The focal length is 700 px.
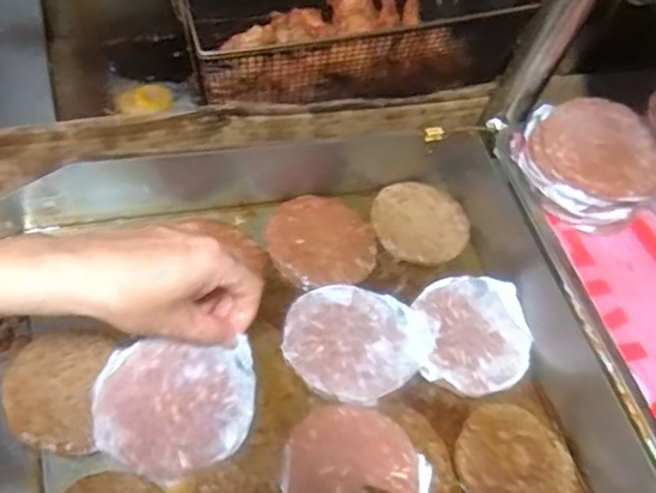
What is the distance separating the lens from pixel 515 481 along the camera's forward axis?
530 millimetres

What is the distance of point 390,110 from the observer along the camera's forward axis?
0.639 m

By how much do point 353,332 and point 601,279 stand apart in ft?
0.673

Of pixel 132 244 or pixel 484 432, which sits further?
pixel 484 432

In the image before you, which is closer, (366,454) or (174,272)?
(174,272)

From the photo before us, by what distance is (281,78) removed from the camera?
66.5 cm

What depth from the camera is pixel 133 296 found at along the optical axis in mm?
388

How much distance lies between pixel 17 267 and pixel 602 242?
0.465 meters

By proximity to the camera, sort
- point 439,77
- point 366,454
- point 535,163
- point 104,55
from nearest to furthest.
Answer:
point 366,454 → point 535,163 → point 439,77 → point 104,55

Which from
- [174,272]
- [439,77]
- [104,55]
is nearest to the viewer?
[174,272]

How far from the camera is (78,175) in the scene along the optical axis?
1.773 feet

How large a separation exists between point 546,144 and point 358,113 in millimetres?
162

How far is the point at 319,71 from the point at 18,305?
395 millimetres

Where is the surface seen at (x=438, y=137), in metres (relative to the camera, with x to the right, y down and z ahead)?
(0.097, -0.096, 0.626)

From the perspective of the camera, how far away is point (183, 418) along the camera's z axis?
0.478m

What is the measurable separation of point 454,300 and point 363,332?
0.090 meters

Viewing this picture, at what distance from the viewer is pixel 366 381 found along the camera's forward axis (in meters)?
0.552

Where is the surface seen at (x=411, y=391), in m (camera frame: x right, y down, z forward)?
(0.067, 0.117, 0.568)

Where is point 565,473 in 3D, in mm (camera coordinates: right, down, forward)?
(181, 173, 543)

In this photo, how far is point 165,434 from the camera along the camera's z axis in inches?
18.88

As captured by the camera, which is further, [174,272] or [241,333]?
[241,333]

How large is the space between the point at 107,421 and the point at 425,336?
25.9 centimetres

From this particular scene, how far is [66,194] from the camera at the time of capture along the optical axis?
0.554 meters
